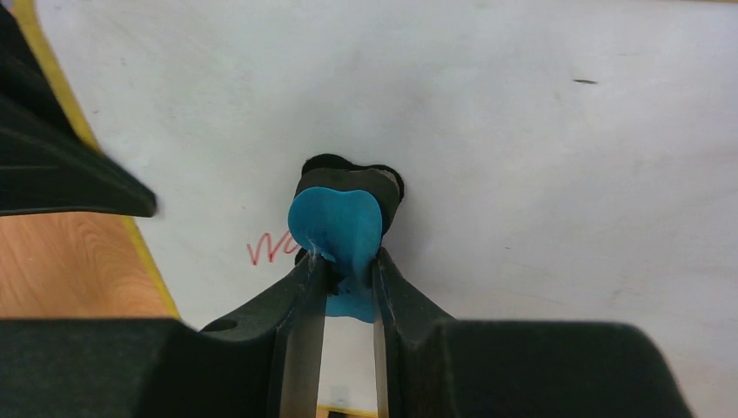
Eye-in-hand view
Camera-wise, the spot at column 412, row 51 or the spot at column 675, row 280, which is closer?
spot at column 412, row 51
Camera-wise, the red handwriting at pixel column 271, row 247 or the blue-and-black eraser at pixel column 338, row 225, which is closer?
blue-and-black eraser
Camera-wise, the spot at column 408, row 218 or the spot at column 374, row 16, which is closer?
spot at column 374, row 16
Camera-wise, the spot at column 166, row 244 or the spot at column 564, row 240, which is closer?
spot at column 564, row 240
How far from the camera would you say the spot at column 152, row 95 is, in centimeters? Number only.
12.8
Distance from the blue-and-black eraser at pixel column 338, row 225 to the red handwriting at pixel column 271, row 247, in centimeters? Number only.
6.3
